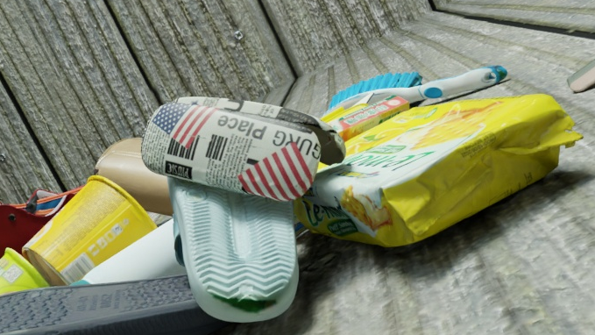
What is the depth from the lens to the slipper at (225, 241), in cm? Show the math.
Edges: (231, 191), (231, 322)
Actual size across the view ≈ 10.5 cm
Size in pixels = 322 − 191 = 131 px
Focal length ≈ 800 px
Distance from the camera = focal length × actual size ÷ size in pixels = 800 × 10.5 ÷ 131 = 64.1 cm
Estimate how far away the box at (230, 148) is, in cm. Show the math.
Edges: (147, 121), (342, 161)
Actual size across the view ≈ 16.0 cm
Size in pixels = √((342 − 147)² + (161 − 121)²) = 199 px
Distance from the camera = focal length × actual size ÷ size in pixels = 800 × 16.0 ÷ 199 = 64.3 cm
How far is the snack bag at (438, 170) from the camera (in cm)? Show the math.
Edges: (308, 229), (559, 104)
Actual size across the view ≈ 22.6 cm
Size in pixels = √((559 − 308)² + (229 − 104)²) = 280 px
Distance from the camera = focal length × actual size ÷ size in pixels = 800 × 22.6 ÷ 280 = 64.6 cm
